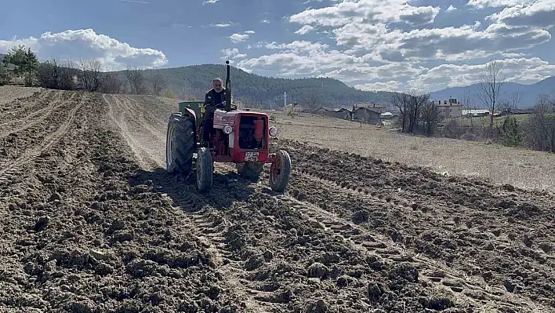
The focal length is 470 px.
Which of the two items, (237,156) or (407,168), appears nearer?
(237,156)

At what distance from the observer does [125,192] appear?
26.1 feet

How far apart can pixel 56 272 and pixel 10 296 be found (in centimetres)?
50

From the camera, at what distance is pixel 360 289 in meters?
4.59

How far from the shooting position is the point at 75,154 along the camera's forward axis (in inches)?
452

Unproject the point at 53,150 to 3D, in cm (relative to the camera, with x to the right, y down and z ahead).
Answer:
(-563, -16, 1170)

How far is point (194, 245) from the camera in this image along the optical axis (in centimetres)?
557

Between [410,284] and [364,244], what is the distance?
1285 millimetres

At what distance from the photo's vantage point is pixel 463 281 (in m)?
4.96

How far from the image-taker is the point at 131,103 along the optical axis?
124 ft

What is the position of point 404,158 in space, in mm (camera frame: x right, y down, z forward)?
(4455, 55, 16375)

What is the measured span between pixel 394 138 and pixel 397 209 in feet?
87.4

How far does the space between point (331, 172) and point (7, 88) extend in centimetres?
3527

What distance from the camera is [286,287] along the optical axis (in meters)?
4.61

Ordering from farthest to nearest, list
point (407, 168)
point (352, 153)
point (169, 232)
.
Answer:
1. point (352, 153)
2. point (407, 168)
3. point (169, 232)

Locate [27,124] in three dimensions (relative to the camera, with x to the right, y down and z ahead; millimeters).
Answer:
(-8963, -1154, 16703)

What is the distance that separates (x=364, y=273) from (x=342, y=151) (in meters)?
13.1

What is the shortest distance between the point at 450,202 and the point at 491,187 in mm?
2315

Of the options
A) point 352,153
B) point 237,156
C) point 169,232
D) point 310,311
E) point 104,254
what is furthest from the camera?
point 352,153

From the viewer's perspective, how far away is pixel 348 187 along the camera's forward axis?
9.65 metres

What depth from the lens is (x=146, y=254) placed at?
5.17 metres

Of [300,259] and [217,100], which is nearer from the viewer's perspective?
[300,259]

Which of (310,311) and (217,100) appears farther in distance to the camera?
(217,100)
